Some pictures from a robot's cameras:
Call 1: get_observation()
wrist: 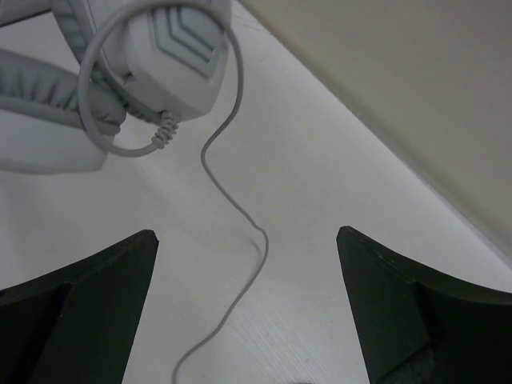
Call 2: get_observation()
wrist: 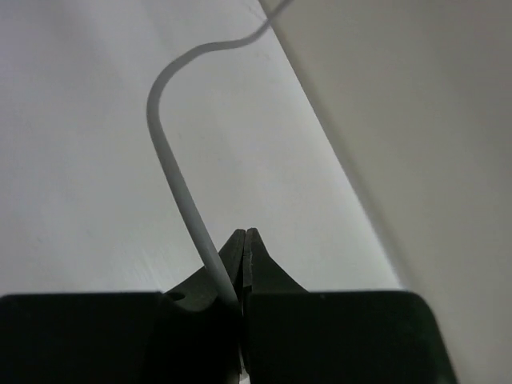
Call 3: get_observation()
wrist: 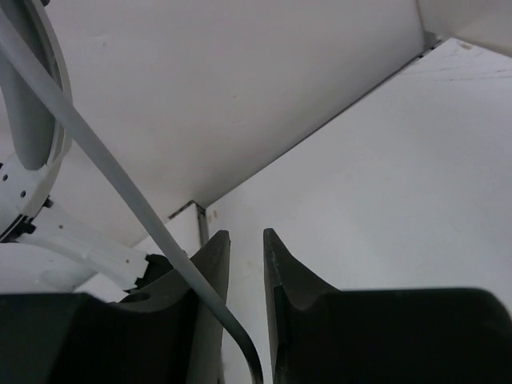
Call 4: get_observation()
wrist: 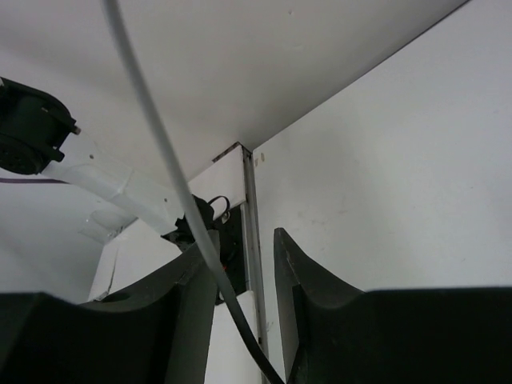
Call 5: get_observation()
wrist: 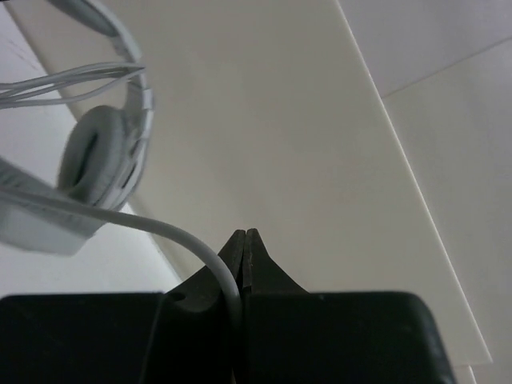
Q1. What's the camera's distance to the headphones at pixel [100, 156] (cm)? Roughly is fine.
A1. 28

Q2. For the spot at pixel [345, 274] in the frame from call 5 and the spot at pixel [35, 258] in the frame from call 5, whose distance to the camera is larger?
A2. spot at pixel [345, 274] in the frame from call 5

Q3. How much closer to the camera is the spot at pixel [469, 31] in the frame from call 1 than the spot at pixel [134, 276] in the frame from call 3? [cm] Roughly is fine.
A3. 17

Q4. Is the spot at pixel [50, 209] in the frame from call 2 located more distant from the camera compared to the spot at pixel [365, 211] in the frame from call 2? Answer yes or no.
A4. no

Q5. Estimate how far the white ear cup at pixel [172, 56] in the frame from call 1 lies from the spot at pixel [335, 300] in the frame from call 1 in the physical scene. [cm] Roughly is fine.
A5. 39

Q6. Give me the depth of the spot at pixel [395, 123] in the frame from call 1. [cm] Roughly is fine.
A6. 55

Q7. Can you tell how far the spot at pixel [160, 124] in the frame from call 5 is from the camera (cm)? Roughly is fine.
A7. 60

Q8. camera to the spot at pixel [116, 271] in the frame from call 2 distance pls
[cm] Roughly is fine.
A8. 37

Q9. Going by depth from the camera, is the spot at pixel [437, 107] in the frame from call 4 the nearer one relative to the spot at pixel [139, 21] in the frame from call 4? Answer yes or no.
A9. yes

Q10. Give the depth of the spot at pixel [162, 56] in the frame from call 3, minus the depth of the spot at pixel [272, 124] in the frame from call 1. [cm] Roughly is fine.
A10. 11

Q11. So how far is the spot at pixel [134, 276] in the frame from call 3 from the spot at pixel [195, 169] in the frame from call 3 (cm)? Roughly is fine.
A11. 36

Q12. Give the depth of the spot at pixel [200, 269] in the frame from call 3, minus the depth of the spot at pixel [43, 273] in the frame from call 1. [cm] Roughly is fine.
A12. -29

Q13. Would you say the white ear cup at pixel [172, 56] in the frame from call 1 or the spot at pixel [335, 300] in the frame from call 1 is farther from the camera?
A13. spot at pixel [335, 300] in the frame from call 1

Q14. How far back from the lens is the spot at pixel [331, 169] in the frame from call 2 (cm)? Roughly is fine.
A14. 60

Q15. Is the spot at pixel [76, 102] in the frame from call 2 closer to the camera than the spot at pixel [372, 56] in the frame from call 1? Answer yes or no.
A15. yes

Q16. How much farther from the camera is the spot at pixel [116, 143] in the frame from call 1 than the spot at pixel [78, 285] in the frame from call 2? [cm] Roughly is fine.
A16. 14

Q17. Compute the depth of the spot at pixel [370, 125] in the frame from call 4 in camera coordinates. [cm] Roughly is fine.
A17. 53

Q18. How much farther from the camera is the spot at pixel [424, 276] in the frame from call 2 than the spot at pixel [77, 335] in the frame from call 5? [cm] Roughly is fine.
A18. 55

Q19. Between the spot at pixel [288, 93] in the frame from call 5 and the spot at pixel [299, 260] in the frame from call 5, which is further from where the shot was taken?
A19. spot at pixel [299, 260] in the frame from call 5

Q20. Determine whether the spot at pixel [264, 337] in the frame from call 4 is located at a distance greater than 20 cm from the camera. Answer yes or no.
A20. yes

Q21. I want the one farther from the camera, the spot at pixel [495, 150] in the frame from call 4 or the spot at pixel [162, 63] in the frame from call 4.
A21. spot at pixel [162, 63] in the frame from call 4

